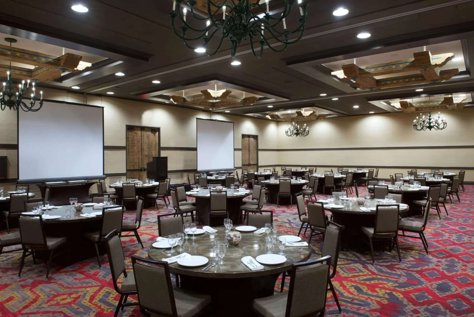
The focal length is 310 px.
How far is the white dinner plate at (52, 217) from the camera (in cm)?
449.6
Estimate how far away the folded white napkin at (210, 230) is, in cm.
374.8
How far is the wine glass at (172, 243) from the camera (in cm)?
296.1
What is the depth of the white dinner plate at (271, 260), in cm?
267.8
